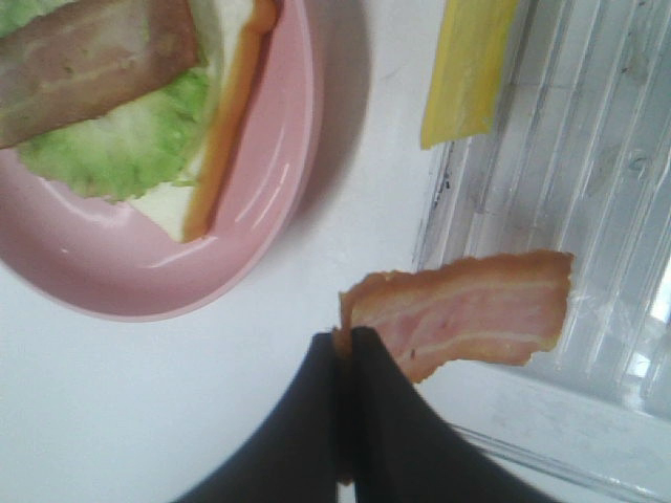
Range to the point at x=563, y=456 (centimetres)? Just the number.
21.9
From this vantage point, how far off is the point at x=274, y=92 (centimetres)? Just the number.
21.1
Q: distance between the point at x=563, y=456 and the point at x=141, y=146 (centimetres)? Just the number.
21.5
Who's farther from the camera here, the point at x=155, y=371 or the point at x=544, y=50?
point at x=155, y=371
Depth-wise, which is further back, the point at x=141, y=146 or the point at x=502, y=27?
point at x=141, y=146
